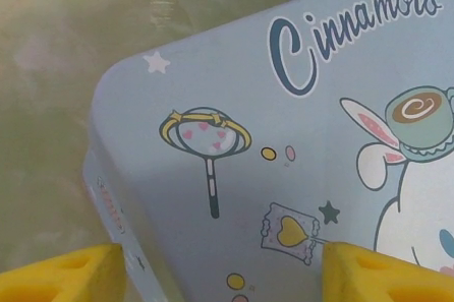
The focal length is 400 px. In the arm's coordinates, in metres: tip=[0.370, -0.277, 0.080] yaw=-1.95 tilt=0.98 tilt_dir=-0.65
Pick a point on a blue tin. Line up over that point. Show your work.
Blue tin: pixel (297, 164)
Where the gripper would land: (220, 238)
Offset right in the image ≈ 0.016 m
Offset up in the image ≈ 0.018 m
Image right, in the arm's axes = (cos(yaw), sin(yaw)) = (cos(-1.95), sin(-1.95)) = (-0.370, -0.929)
Image up, in the arm's axes = (-sin(yaw), cos(yaw)) = (0.929, -0.370)
Move = offset right × image right + offset up × image up = 0.016 × (-0.370, -0.929) + 0.018 × (0.929, -0.370) = (0.011, -0.022) m
Goal = tip + move = (0.370, -0.277) + (0.011, -0.022) = (0.381, -0.299) m
Length of the move = √(0.011² + (-0.022)²) = 0.025 m
Already lined up (within 0.02 m)? 0.025 ≥ 0.02, so no
